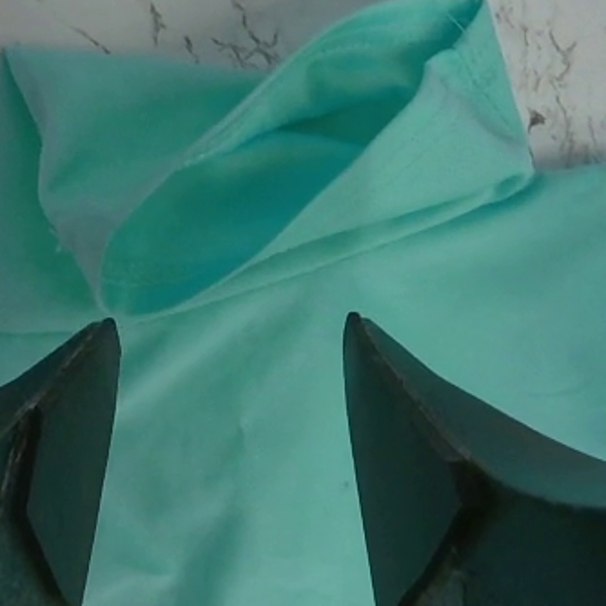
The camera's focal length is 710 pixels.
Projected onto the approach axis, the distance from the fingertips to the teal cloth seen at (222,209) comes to 4.8 centimeters.
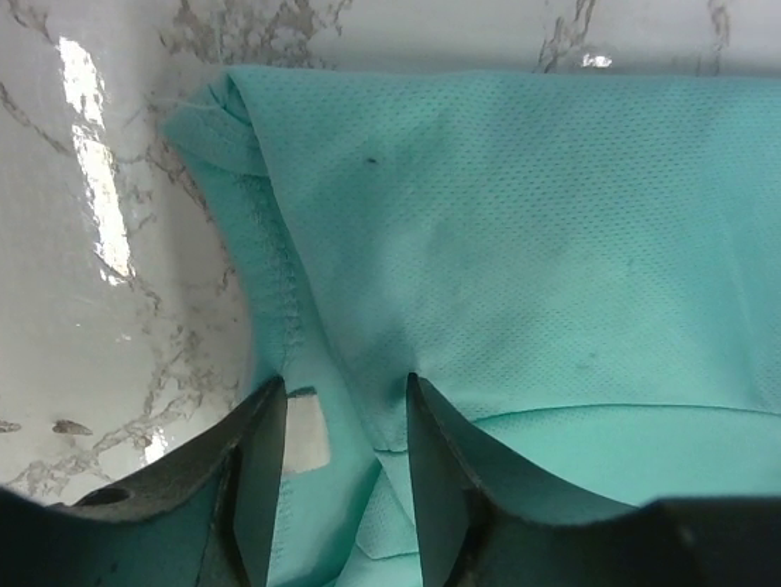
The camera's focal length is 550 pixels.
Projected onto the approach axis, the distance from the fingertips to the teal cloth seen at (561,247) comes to 2.0 centimeters.
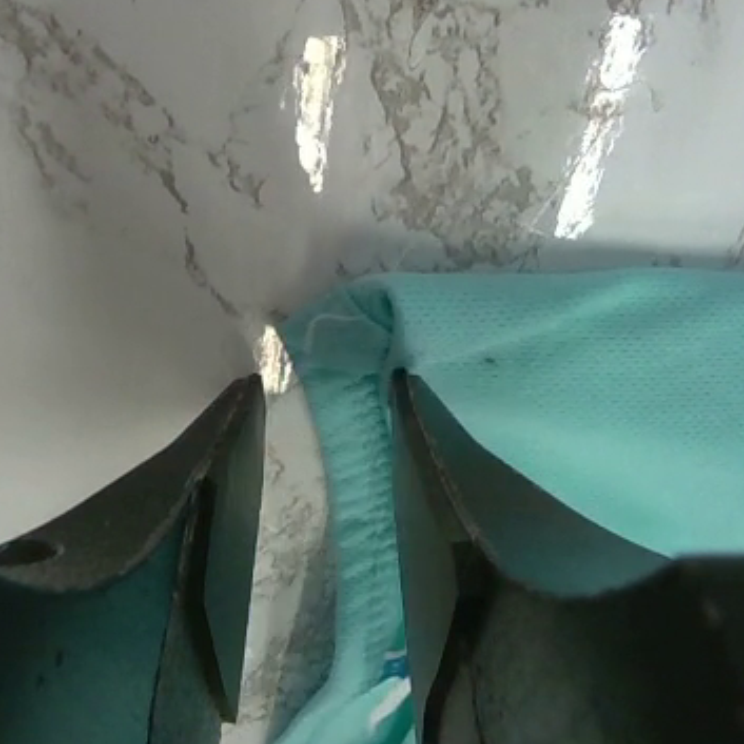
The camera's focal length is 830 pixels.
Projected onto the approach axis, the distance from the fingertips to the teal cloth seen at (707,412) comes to 1.3 centimeters.
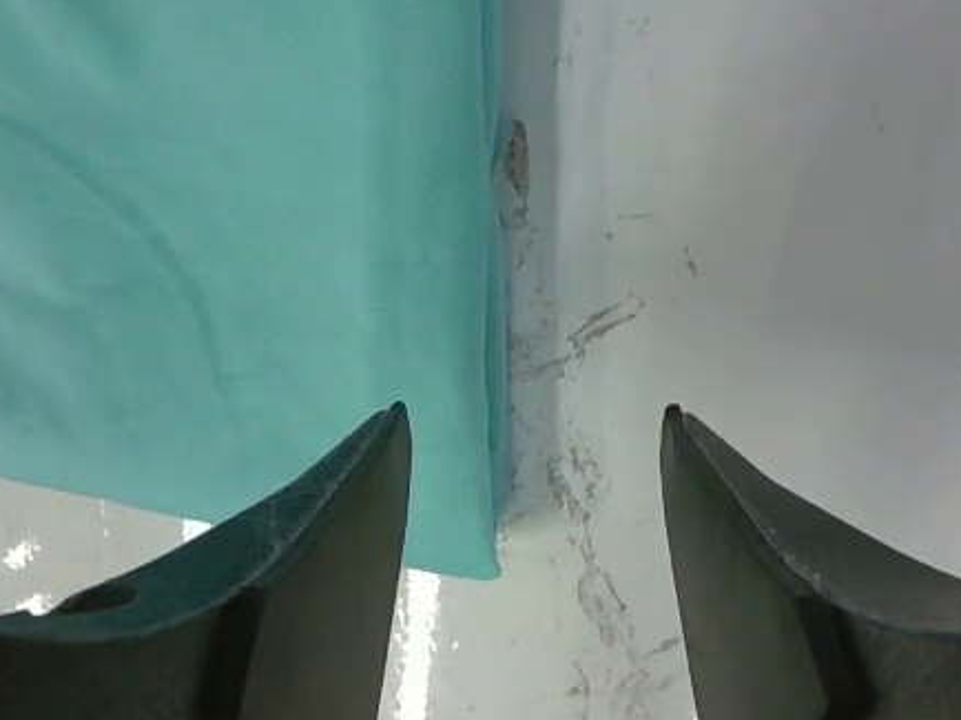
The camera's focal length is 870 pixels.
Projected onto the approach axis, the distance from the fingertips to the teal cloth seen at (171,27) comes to 7.5 centimeters.
